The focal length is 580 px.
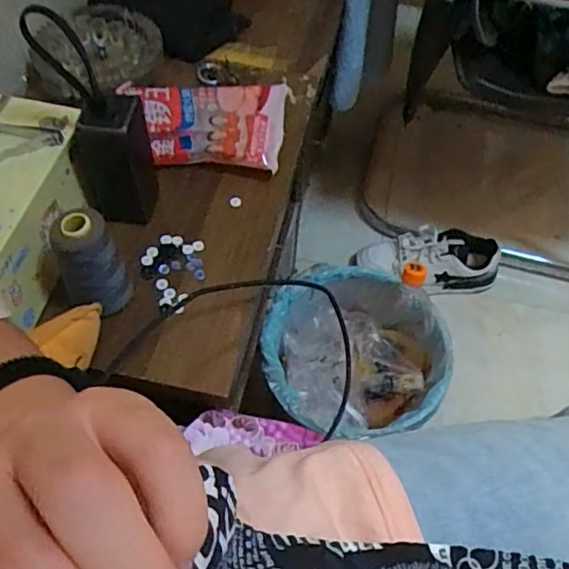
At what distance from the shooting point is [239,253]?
23.72 inches

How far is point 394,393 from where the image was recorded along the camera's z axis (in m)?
0.793

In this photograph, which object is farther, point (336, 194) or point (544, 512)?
point (336, 194)

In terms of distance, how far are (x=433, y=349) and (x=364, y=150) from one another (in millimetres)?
629

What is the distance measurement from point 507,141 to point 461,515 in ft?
4.336

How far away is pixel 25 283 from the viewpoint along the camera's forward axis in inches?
20.04

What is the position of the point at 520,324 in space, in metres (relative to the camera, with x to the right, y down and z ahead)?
(0.458, 0.077, 1.125)

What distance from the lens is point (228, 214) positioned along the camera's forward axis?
2.050ft

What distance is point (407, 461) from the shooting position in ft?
1.327

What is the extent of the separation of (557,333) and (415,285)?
52.0cm

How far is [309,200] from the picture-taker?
1287 millimetres

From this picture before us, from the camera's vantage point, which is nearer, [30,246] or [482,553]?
[482,553]

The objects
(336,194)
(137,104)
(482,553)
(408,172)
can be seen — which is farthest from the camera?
(408,172)

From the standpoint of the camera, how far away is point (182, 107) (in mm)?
626

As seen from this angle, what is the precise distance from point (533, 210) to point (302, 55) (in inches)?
43.72

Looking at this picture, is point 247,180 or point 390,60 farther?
point 390,60

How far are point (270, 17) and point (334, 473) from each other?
62.1cm

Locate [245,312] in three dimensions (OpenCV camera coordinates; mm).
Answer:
(-38, 27, 569)

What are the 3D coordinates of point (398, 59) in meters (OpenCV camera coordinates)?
(0.224, -0.444, 1.145)

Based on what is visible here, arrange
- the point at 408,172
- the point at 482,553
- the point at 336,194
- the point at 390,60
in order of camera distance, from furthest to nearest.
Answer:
the point at 408,172 > the point at 336,194 > the point at 390,60 > the point at 482,553

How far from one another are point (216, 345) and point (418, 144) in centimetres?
101.4

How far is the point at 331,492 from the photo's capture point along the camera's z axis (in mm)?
359

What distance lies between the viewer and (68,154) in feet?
1.732
